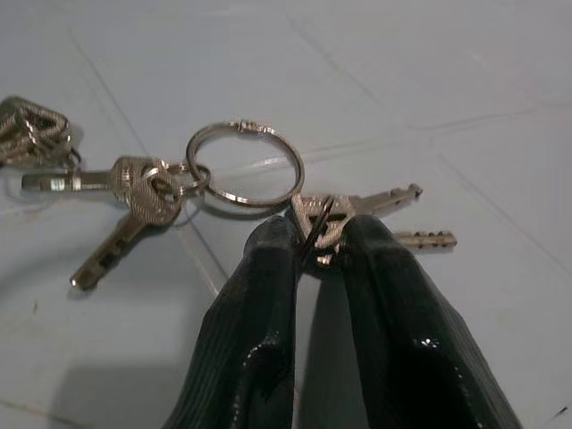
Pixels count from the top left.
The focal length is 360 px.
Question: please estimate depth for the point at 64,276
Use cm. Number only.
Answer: 9.0

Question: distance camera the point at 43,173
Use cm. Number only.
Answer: 11.5

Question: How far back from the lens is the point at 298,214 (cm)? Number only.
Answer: 11.7

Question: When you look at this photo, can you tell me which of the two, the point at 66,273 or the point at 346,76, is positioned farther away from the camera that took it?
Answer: point at 346,76

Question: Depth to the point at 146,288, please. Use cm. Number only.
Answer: 10.0

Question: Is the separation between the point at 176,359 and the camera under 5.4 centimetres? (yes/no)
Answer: no

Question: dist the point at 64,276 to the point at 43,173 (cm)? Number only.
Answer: 4.3

